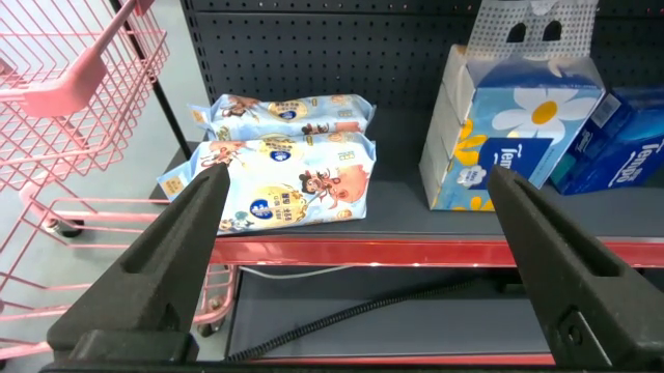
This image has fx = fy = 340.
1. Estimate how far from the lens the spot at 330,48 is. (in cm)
Roughly 57.6 centimetres.
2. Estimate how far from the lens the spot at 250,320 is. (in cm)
Roughly 78.3 centimetres.
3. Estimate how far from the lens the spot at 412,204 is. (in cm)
Roughly 49.7 centimetres.
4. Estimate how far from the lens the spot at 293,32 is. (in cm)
Roughly 55.8 centimetres.
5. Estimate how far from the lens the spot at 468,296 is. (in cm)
Roughly 82.6 centimetres.
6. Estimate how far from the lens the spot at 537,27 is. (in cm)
Roughly 35.5 centimetres.
